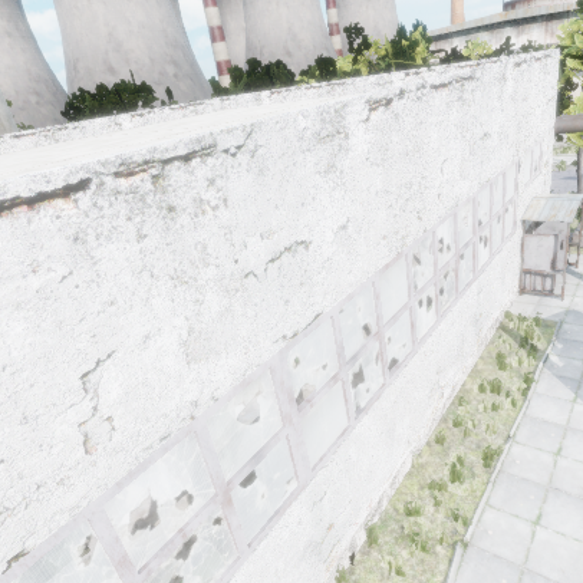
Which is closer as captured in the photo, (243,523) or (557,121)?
(243,523)

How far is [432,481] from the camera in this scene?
31.5ft

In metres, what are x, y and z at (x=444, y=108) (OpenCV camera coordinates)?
(3.13, -3.72, 9.15)

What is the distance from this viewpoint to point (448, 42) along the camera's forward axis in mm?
38963

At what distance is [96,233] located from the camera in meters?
4.07

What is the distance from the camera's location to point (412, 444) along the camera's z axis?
33.7ft

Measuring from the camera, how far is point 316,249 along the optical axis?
21.2 feet

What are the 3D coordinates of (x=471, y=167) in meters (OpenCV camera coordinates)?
(4.39, -3.01, 10.83)

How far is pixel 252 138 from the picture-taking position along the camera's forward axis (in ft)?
17.3

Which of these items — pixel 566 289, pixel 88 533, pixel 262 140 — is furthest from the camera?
pixel 566 289

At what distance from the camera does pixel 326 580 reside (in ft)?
26.2

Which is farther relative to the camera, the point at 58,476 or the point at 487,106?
the point at 487,106

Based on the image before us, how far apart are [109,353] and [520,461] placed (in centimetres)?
936

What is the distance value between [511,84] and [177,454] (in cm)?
1356

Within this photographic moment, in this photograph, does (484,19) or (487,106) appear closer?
(487,106)

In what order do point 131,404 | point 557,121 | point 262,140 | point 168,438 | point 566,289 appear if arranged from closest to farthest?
point 131,404
point 168,438
point 262,140
point 566,289
point 557,121

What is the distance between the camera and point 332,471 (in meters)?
7.63

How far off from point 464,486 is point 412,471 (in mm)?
1280

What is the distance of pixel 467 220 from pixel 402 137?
48.3ft

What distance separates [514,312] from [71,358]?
15013mm

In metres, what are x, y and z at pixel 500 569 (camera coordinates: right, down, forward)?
(3.78, 5.02, 7.87)

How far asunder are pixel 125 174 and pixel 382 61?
28574mm

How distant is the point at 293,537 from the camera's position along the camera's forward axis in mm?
6993
